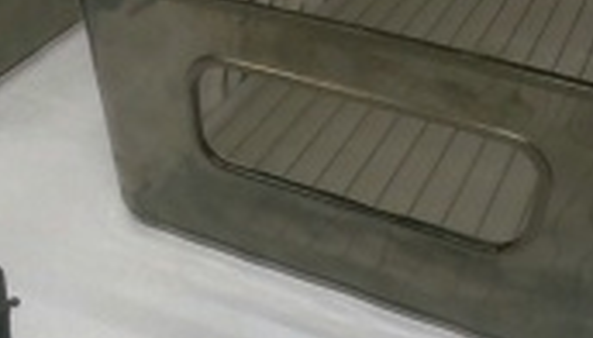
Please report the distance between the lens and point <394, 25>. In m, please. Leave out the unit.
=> 0.318
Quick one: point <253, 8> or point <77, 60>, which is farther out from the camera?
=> point <77, 60>
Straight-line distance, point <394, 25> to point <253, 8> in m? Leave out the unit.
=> 0.167
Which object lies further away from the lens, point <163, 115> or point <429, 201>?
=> point <429, 201>
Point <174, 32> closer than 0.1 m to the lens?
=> No.
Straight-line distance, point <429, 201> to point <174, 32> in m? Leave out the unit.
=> 0.094
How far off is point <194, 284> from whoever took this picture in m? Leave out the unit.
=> 0.204
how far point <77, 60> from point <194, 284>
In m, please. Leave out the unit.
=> 0.136
